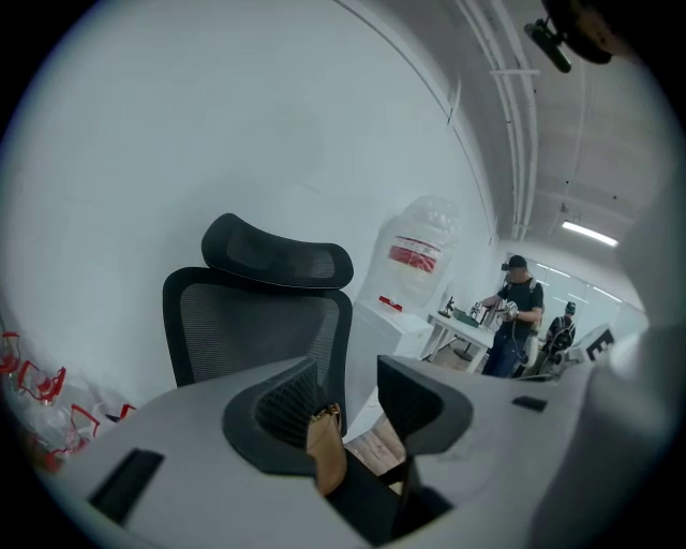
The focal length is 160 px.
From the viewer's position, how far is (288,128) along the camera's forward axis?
363 millimetres

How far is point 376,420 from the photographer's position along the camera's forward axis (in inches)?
30.58

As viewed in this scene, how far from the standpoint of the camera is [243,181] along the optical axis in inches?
14.11

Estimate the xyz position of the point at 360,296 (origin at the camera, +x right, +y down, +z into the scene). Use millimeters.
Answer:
(78, 99, 742)

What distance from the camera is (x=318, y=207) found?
507mm

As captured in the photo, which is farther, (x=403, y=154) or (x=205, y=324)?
(x=403, y=154)

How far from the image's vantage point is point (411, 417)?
0.198ft

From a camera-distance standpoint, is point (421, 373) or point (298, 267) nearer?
point (421, 373)

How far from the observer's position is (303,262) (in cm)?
41.8

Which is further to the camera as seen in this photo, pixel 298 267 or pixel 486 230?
pixel 486 230

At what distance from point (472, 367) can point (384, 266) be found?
1.257 metres

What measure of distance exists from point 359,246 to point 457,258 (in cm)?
125.9

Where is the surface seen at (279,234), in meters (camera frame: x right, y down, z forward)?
(-0.195, -0.124, 0.462)

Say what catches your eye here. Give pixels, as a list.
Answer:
- bag [326,450]
- person [519,321]

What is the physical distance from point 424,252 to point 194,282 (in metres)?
0.712

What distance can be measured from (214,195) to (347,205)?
423 millimetres

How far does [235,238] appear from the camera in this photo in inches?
12.06

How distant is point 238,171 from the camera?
340 millimetres
